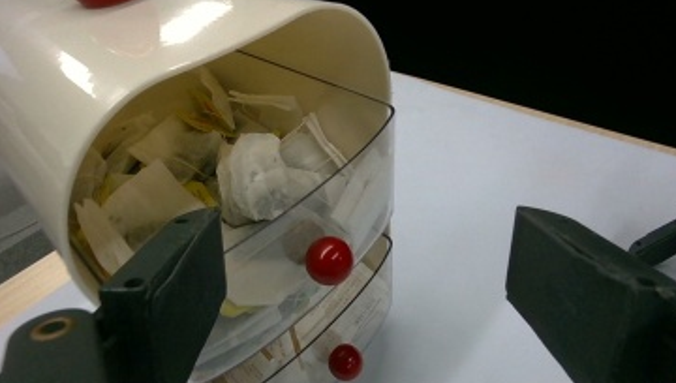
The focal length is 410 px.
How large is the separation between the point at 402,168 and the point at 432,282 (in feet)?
0.446

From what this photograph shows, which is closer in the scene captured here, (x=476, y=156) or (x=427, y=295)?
(x=427, y=295)

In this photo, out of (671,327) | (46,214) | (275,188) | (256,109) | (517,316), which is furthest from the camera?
(517,316)

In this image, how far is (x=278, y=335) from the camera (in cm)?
16.6

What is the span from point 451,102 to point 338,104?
331 mm

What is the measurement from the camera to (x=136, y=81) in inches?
3.79

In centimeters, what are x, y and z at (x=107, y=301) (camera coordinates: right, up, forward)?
(-3.6, -1.7, 6.3)

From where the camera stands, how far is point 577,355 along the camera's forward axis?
0.246 ft

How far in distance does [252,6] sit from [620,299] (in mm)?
118

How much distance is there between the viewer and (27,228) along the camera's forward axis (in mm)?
1401

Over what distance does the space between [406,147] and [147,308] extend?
1.243 feet

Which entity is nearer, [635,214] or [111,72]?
[111,72]

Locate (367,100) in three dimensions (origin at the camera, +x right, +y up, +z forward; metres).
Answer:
(0.012, 0.039, 0.175)

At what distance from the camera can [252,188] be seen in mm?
168

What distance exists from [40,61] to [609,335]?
0.156 m

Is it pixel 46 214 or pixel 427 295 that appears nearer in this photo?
pixel 46 214

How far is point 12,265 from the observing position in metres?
1.273

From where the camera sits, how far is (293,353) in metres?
0.184

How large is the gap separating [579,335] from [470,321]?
0.692 feet

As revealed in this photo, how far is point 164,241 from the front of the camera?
0.264ft

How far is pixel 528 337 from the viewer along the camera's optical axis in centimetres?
26.1

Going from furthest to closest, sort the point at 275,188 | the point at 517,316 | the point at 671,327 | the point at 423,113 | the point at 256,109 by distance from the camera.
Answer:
the point at 423,113, the point at 517,316, the point at 256,109, the point at 275,188, the point at 671,327

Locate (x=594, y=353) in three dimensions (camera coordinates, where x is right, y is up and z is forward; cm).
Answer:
(4.5, -2.9, 7.1)
